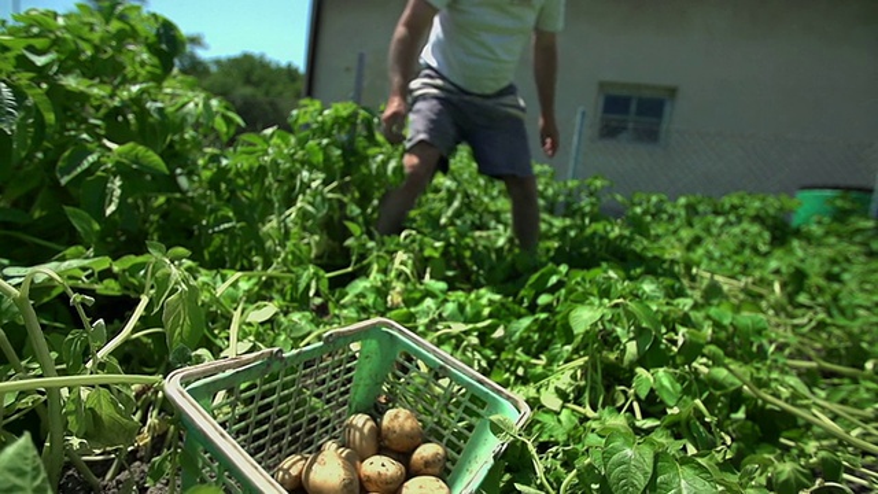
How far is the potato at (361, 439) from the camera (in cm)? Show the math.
Edge pixels: (361, 413), (361, 460)
Actual size ≈ 8.4 cm
Size in the image = 460 - 413 = 47 px
Focal length ≈ 580 px
Depth = focal length * actual size / size in the image = 580 * 8.4 / 47 = 103.7 cm
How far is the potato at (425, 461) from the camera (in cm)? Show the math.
Edge pixels: (409, 459), (446, 459)
Actual size ≈ 6.4 cm
Size in the image = 446 - 409 = 37 px
Depth = focal length * actual size / size in the image = 580 * 6.4 / 37 = 100.3 cm
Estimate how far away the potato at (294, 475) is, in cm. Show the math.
Edge pixels: (299, 454), (289, 491)
Actual size ≈ 6.2 cm
Size in the image = sqrt((299 - 289)^2 + (491 - 454)^2) = 38 px
Depth = focal length * actual size / size in the image = 580 * 6.2 / 38 = 94.6 cm
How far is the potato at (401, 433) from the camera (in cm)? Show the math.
Edge pixels: (401, 407), (401, 453)
Actual size ≈ 8.1 cm
Size in the image = 453 - 407 = 46 px
Depth = focal length * actual size / size in the image = 580 * 8.1 / 46 = 102.1 cm
